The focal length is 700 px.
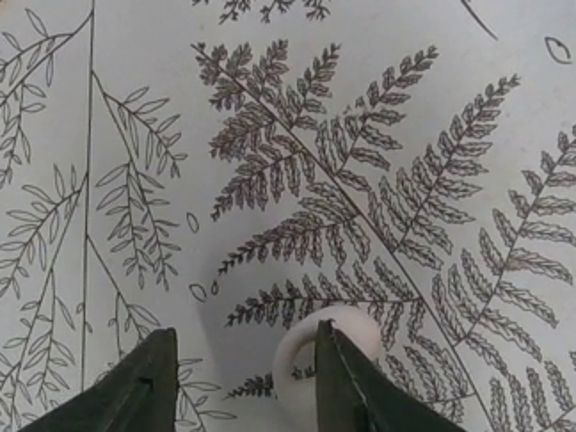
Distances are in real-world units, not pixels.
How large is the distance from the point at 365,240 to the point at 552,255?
39mm

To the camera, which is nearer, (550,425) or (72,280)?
(550,425)

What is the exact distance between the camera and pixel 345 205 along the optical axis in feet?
0.521

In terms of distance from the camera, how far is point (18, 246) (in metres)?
0.178

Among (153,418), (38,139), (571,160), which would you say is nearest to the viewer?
(153,418)

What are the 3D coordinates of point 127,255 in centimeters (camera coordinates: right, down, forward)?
(-4.0, 1.0, 17.2)

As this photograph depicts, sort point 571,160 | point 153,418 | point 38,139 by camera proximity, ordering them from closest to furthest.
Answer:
1. point 153,418
2. point 571,160
3. point 38,139

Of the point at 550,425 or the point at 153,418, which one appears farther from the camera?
the point at 550,425

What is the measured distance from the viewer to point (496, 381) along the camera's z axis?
0.504 ft

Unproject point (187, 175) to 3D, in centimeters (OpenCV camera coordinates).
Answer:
(-2.4, -1.0, 16.7)

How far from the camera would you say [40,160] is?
0.575 ft

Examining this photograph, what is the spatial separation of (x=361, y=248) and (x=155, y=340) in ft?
0.169

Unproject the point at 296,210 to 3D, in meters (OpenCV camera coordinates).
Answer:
(0.002, -0.001, 0.161)

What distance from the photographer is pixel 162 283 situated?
0.170 meters

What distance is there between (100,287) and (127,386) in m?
0.073

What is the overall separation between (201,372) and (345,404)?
7.4 centimetres

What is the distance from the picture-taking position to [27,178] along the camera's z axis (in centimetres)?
17.6

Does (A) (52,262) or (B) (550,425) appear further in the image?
(A) (52,262)

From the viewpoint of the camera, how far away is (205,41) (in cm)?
16.4

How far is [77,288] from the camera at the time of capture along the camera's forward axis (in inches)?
6.90

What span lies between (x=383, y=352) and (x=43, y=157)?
0.317 feet

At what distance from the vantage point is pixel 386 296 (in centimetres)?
15.8

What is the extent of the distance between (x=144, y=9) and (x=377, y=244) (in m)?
0.078
